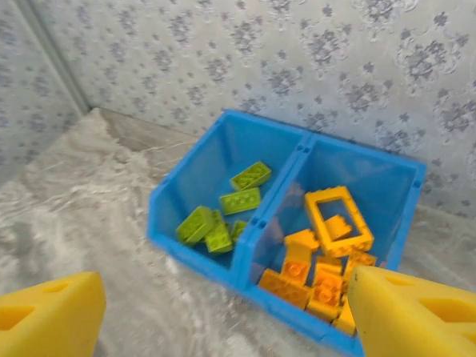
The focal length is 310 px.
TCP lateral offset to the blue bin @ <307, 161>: 12 cm to the right
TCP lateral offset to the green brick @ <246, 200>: 4 cm to the right
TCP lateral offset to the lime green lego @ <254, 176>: 6 cm to the right
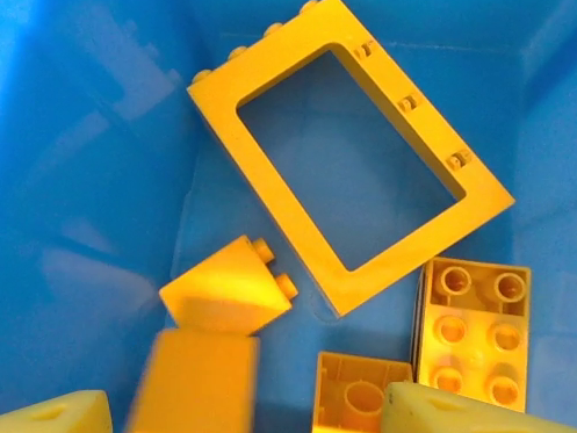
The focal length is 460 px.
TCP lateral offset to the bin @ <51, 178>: 4 cm to the left
